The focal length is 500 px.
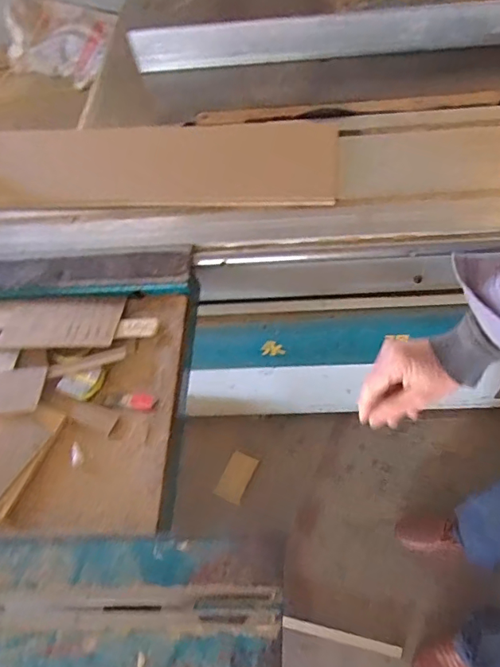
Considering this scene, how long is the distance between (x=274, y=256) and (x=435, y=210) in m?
0.274

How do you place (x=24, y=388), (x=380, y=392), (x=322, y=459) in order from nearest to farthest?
(x=380, y=392) < (x=24, y=388) < (x=322, y=459)

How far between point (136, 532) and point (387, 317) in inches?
23.85

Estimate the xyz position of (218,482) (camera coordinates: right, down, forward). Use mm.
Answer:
(-84, 427, 1426)

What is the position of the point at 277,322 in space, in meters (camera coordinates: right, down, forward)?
(0.059, -0.020, 1.014)

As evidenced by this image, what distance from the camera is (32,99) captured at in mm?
2084

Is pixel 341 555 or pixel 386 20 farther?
pixel 341 555

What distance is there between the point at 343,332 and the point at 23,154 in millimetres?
667

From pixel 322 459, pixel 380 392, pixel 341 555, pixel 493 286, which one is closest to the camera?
pixel 493 286

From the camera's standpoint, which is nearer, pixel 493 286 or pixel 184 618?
pixel 493 286

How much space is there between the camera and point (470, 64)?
3.161ft

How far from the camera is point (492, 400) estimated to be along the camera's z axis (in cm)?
133.6

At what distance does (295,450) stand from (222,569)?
2.870 ft

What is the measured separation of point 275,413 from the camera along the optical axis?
4.904 ft

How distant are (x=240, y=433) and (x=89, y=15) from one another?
5.928 feet

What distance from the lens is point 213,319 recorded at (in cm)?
100.1

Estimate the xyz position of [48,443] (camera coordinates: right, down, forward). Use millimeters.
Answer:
(-266, 149, 695)

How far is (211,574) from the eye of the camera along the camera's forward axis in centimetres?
56.2

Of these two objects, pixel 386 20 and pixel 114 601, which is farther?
pixel 386 20

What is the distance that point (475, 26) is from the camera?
91.9 centimetres

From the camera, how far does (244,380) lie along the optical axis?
1296 mm

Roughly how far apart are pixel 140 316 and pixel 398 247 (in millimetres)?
409

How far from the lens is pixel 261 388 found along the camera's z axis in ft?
4.390
